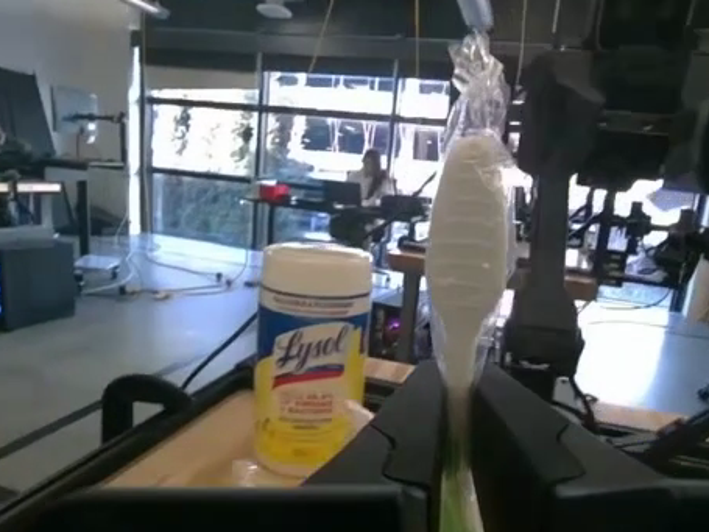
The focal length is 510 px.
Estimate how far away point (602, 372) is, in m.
3.03
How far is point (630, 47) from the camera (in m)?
0.27
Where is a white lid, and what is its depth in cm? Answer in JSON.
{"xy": [315, 270], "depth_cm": 44.3}
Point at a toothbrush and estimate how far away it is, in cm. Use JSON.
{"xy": [466, 250], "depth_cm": 9.0}
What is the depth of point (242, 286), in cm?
442.0
